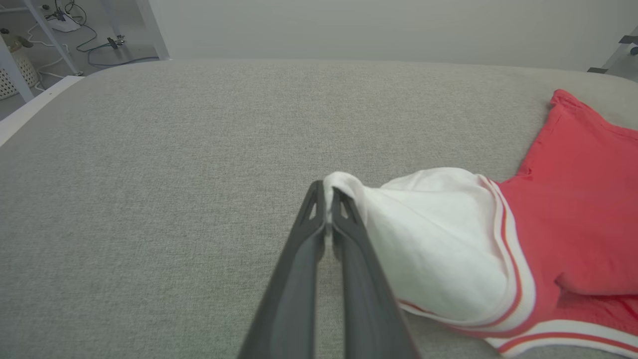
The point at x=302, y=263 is 10.3 centimetres above the tabletop.
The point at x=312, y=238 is 10.0 centimetres above the tabletop.
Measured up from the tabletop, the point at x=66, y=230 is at 0.0 centimetres.
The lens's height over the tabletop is 17.2 centimetres.
